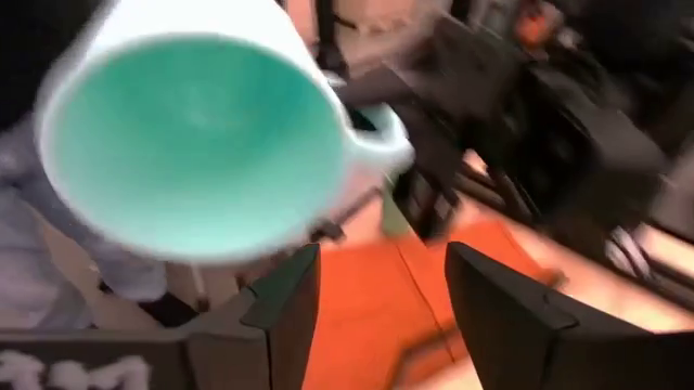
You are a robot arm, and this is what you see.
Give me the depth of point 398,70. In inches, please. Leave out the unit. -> 6.3
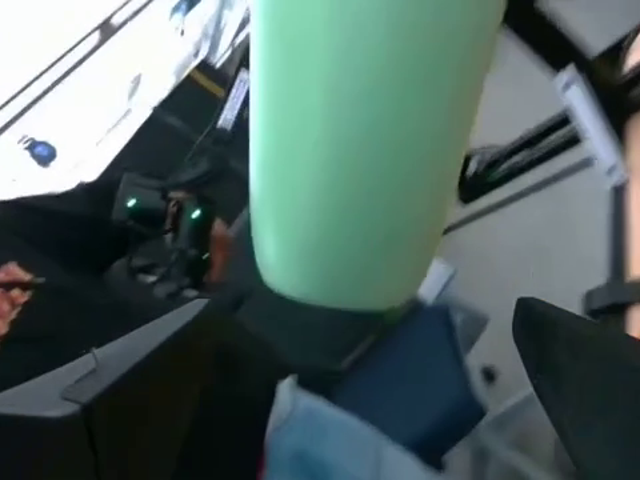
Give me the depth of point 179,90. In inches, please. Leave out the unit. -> 96.9
